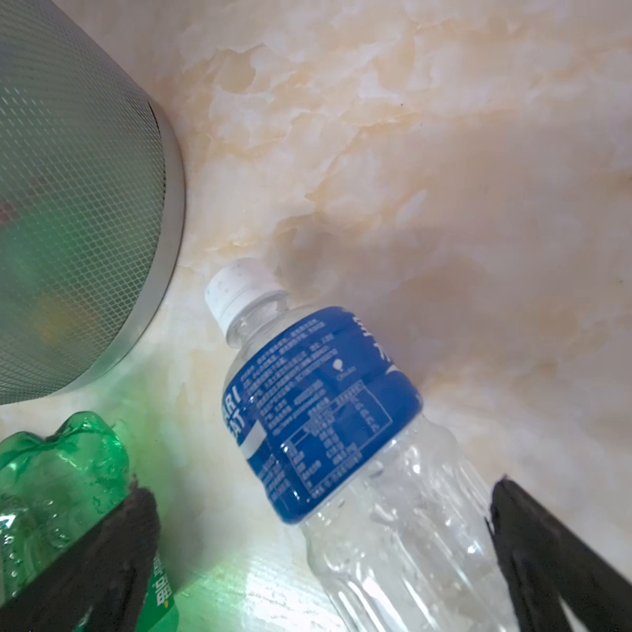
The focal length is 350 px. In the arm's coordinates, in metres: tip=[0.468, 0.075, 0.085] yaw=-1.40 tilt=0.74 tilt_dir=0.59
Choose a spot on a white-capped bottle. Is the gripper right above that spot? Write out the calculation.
White-capped bottle: pixel (339, 426)
Where the gripper would land: (330, 491)
Gap right in the picture ≈ 0.002 m
Gap up in the picture ≈ 0.017 m
Picture right, in the arm's axes = (cos(yaw), sin(yaw)) = (cos(-1.40), sin(-1.40)) = (0.170, -0.985)
Picture up, in the arm's axes = (-sin(yaw), cos(yaw)) = (0.985, 0.170)
Move = gap right × picture right + gap up × picture up = 0.002 × (0.170, -0.985) + 0.017 × (0.985, 0.170) = (0.017, 0.001) m
New position = tip + move = (0.468, 0.075) + (0.017, 0.001) = (0.485, 0.076) m
Length of the move = √(0.017² + 0.001²) = 0.017 m
Lined up (within 0.02 m)? 0.017 < 0.02, so yes
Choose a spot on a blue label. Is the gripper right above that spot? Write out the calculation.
Blue label: pixel (318, 400)
Where the gripper would land: (330, 491)
Gap right in the picture ≈ -0.005 m
Gap up in the picture ≈ 0.024 m
Picture right, in the arm's axes = (cos(yaw), sin(yaw)) = (cos(-1.40), sin(-1.40)) = (0.170, -0.985)
Picture up, in the arm's axes = (-sin(yaw), cos(yaw)) = (0.985, 0.170)
Move = gap right × picture right + gap up × picture up = -0.005 × (0.170, -0.985) + 0.024 × (0.985, 0.170) = (0.023, 0.009) m
New position = tip + move = (0.468, 0.075) + (0.023, 0.009) = (0.491, 0.084) m
Length of the move = √(0.023² + 0.009²) = 0.025 m
Lined up (within 0.02 m)? 0.025 ≥ 0.02, so no
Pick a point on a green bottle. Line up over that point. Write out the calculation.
Green bottle: pixel (51, 483)
Where the gripper would land: (330, 491)
Gap right in the picture ≈ -0.140 m
Gap up in the picture ≈ -0.014 m, after correcting for the viewing angle (in raw pixels, the point is above the landing spot)
Picture right, in the arm's axes = (cos(yaw), sin(yaw)) = (cos(-1.40), sin(-1.40)) = (0.170, -0.985)
Picture up, in the arm's axes = (-sin(yaw), cos(yaw)) = (0.985, 0.170)
Move = gap right × picture right + gap up × picture up = -0.140 × (0.170, -0.985) + (-0.014) × (0.985, 0.170) = (-0.038, 0.136) m
New position = tip + move = (0.468, 0.075) + (-0.038, 0.136) = (0.430, 0.211) m
Length of the move = √((-0.038)² + 0.136²) = 0.141 m
Already lined up (within 0.02 m)? 0.141 ≥ 0.02, so no
